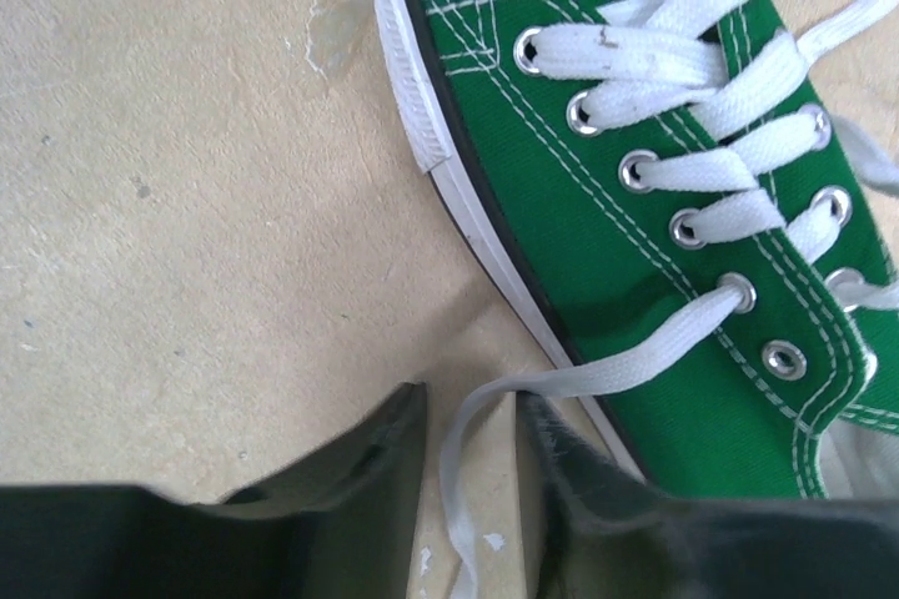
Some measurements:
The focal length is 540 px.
1. How far is the shoe at (642, 161) beyond where the jaws currently end, along the gripper axis (meters)? A rough figure will do.
Approximately 0.02 m.
2. The gripper must shift which way to line up with the shoe at (642, 161), left or right?
Right.
